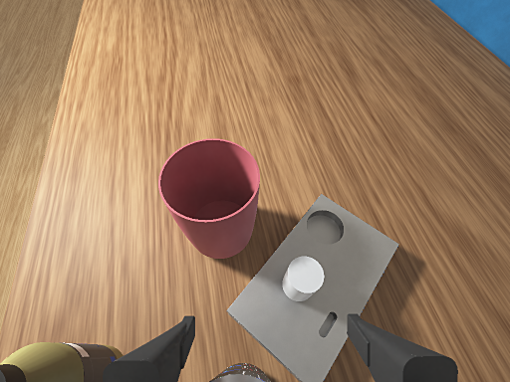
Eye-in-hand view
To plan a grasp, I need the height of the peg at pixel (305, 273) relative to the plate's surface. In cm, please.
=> 3.9 centimeters.
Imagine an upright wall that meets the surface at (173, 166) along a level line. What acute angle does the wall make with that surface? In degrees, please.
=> 1°.
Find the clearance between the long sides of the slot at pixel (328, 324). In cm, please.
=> 0.7 centimeters.
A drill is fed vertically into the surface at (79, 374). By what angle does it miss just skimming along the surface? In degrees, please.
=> 0°.
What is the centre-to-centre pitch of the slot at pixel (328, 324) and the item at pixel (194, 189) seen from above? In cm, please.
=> 13.7 centimeters.
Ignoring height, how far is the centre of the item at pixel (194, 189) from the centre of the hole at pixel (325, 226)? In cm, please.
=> 10.8 centimeters.
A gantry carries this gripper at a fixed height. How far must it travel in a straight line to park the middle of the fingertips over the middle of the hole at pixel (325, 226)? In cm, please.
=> 11.5 centimeters.
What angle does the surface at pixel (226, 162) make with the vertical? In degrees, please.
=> 1°.
